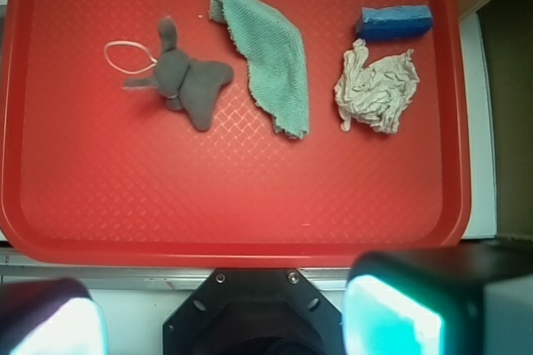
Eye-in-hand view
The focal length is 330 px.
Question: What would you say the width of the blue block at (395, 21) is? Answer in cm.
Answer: 2.7cm

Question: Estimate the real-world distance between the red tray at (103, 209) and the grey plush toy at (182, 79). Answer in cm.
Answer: 13.3cm

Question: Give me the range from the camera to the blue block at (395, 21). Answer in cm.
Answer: 27.7cm

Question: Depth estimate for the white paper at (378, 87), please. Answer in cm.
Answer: 28.4cm

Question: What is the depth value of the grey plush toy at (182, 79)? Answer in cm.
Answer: 26.7cm

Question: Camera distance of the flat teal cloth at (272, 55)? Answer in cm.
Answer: 28.1cm

